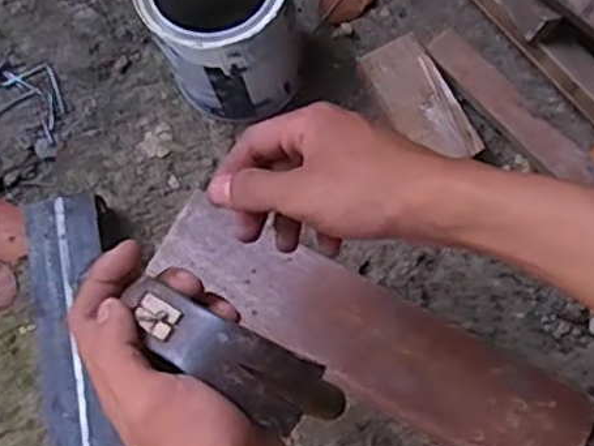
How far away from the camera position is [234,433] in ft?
1.115

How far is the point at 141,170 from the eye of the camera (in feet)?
2.151

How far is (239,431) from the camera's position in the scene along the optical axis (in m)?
0.342

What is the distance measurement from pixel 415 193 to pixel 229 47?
0.239 metres

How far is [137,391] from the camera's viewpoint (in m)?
0.339

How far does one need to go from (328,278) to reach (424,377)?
10.5cm

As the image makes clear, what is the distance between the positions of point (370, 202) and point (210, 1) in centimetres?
33.4

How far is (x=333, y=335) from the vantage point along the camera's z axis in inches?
23.36

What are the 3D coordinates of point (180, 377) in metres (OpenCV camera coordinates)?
(-0.050, 0.067, 0.341)

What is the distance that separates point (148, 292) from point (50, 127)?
0.352 meters

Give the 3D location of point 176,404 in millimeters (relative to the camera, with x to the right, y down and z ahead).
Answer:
(-50, 77, 333)

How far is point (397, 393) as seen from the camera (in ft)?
1.895

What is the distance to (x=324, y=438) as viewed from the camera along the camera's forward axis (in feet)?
1.919

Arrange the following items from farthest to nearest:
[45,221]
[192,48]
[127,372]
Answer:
1. [45,221]
2. [192,48]
3. [127,372]

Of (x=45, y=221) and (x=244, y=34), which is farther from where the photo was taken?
(x=45, y=221)

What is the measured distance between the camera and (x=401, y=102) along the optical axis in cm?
60.9

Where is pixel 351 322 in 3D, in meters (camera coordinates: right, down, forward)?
(0.042, 0.076, 0.593)

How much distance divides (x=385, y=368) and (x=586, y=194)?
0.297 meters

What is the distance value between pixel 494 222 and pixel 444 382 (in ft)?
0.874

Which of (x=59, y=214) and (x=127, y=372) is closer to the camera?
(x=127, y=372)

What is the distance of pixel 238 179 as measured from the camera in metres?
0.402

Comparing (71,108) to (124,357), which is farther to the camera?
(71,108)

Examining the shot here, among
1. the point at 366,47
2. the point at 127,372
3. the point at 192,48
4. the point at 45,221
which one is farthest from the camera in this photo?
the point at 366,47
